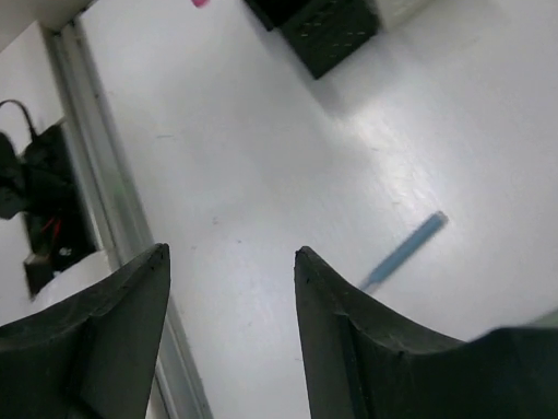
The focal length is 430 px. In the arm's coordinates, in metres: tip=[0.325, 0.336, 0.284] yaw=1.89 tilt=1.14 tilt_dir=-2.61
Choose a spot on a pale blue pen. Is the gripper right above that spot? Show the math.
Pale blue pen: at (438, 219)
Going straight down, the gripper lands at: (369, 280)
Error right in the picture ≈ 0.062 m
Error up in the picture ≈ 0.049 m
Picture right, in the arm's axes = (cos(yaw), sin(yaw)) = (cos(1.89), sin(1.89)) = (-0.314, 0.949)
Picture up, in the arm's axes = (-sin(yaw), cos(yaw)) = (-0.949, -0.314)
Move = error right × picture right + error up × picture up = 0.062 × (-0.314, 0.949) + 0.049 × (-0.949, -0.314) = (-0.066, 0.043) m
Goal = tip + move = (0.325, 0.336) + (-0.066, 0.043) = (0.259, 0.379) m
Length of the move = √((-0.066)² + 0.043²) = 0.079 m
Lined up (within 0.02 m)? 0.079 ≥ 0.02, so no
